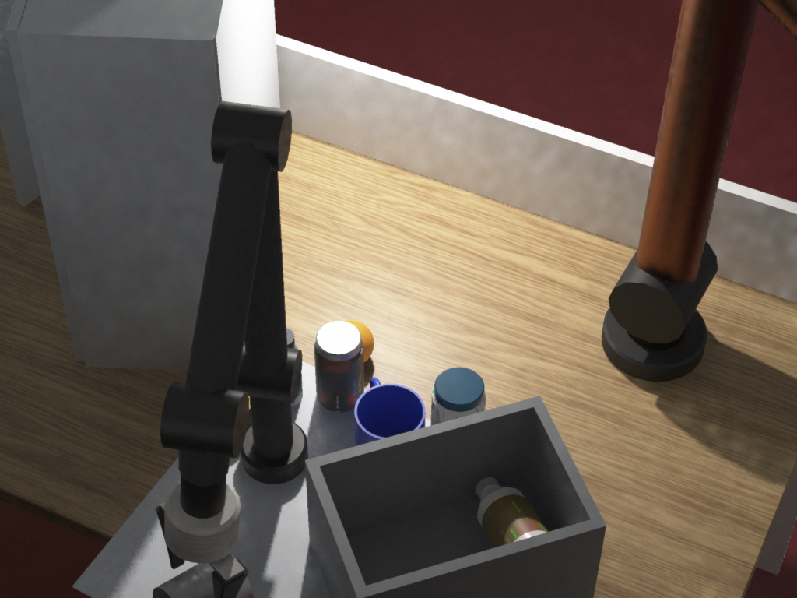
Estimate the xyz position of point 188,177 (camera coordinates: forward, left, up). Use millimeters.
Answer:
(2020, 252, 145)

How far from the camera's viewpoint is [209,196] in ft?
6.699

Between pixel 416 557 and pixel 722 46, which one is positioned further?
pixel 416 557

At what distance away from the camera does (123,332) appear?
7.359 ft

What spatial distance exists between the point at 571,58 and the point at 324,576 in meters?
1.943

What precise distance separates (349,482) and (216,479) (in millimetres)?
370

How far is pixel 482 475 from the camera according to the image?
83.34 inches

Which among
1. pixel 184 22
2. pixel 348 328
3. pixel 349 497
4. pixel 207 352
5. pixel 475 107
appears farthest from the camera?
pixel 475 107

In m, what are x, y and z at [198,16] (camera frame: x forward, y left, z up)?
(1.886, 0.224, 0.316)

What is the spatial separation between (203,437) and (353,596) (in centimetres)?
35.9

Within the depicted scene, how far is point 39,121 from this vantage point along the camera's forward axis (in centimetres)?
196.3

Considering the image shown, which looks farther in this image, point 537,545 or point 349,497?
point 349,497

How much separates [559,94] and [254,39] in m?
1.542

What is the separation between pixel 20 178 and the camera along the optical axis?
8.068ft

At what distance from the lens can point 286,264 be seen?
2430 mm

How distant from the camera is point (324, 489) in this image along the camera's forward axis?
1.962m

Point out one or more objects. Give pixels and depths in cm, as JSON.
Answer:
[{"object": "jar", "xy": [338, 366], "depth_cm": 217.1}]

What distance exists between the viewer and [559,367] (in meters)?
2.308
